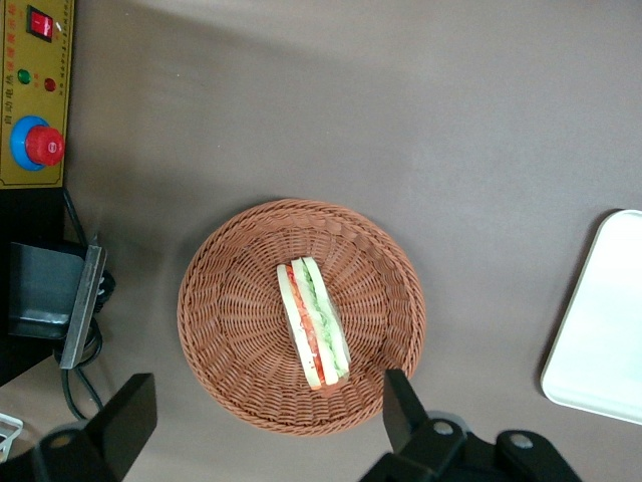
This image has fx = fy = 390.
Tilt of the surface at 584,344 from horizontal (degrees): 1 degree
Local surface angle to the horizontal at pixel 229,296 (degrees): 5 degrees
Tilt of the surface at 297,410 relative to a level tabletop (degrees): 53 degrees
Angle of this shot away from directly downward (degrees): 9 degrees
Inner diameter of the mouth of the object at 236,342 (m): 0.272m
